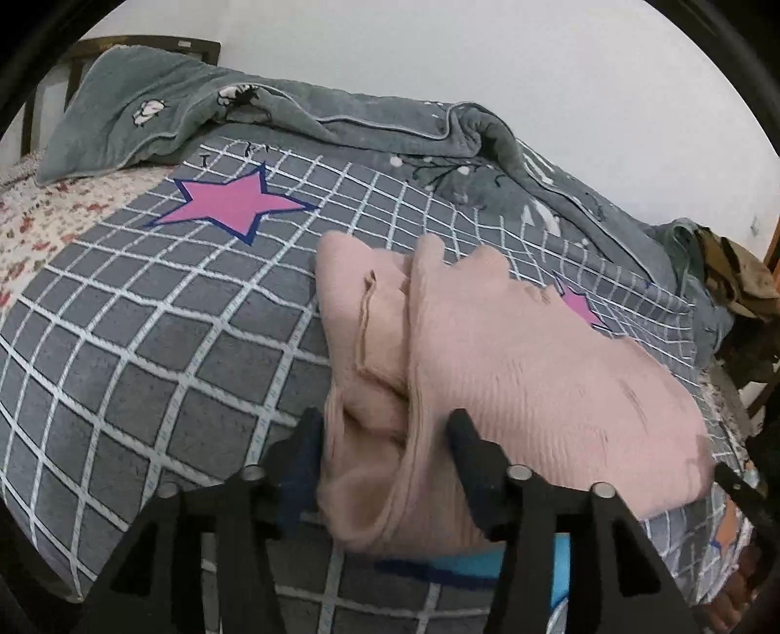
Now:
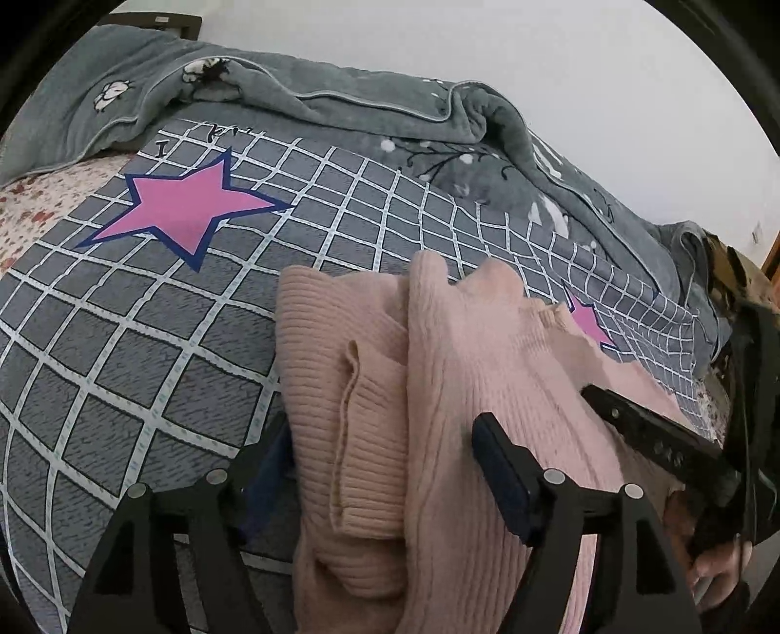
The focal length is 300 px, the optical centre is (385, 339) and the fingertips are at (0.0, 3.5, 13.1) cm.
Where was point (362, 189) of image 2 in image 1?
[376, 197]
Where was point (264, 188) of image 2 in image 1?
[295, 194]
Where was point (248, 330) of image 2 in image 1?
[292, 280]
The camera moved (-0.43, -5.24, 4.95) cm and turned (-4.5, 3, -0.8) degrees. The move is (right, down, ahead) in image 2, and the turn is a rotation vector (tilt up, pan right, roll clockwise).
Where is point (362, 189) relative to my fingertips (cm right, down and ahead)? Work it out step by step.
Same point in image 1: (376, 197)
Lens distortion: small
Corrected for the turn = (376, 197) rotated by (4.5, -3, 0.8) degrees = (362, 166)
Disparity in y = 166 - 189 = -23 px
Pixels from centre = 166 - 339 = -173 px
Depth = (focal length * move down - pixels from centre * move ahead) / disparity = (300 * (-5.24) - (-173) * 4.95) / (-23) = (-1572 - (-856.35)) / (-23) = -715.65 / (-23) = 31.1 cm
Right of the camera: about -2.6 cm
Down from the camera: about -17.1 cm
From the fingertips = (right, down, depth) - fingertips = (-2.6, -17.1, 31.1) - (0.0, 3.5, 13.1) = (-2.6, -20.6, 18.0) cm
Would closing now pinch that exact spot? no
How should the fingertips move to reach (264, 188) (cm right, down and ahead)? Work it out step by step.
Same point in image 1: (295, 194)
Lens distortion: large, but it has little effect on this depth
Corrected for the turn = (295, 194) rotated by (4.5, -3, 0.8) degrees = (276, 159)
Disparity in y = 159 - 188 = -29 px
Pixels from centre = 159 - 339 = -180 px
Depth = (focal length * move down - pixels from centre * move ahead) / disparity = (300 * (-5.24) - (-180) * 4.95) / (-29) = (-1572 - (-891)) / (-29) = -681 / (-29) = 23.5 cm
Right of the camera: about -11.1 cm
Down from the camera: about -13.9 cm
From the fingertips = (right, down, depth) - fingertips = (-11.1, -13.9, 23.5) - (0.0, 3.5, 13.1) = (-11.1, -17.4, 10.4) cm
Would closing now pinch that exact spot? no
